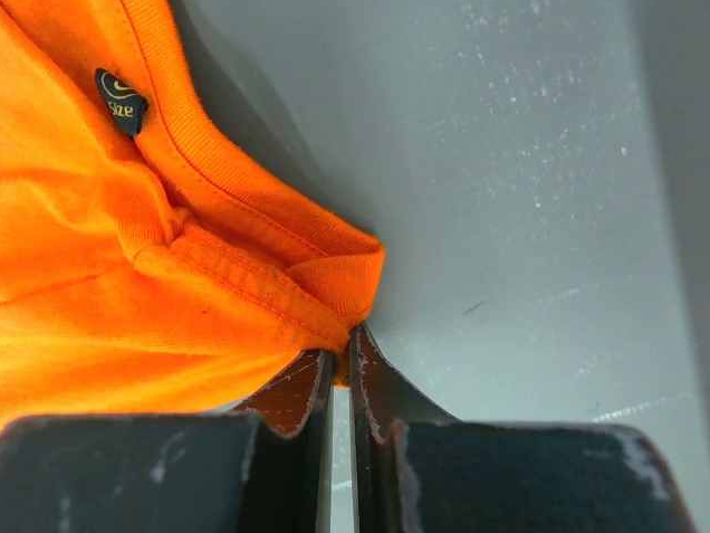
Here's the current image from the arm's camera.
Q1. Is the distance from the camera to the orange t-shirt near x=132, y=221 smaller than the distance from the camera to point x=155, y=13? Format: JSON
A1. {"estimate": false}

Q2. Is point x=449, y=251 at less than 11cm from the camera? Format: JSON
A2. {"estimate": false}

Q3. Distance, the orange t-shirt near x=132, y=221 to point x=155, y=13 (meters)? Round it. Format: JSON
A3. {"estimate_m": 0.06}

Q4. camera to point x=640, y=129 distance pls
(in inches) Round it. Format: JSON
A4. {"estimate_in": 4}

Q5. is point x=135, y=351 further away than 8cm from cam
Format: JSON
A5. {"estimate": true}

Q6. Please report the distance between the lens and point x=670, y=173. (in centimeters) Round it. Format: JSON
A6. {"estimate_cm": 12}

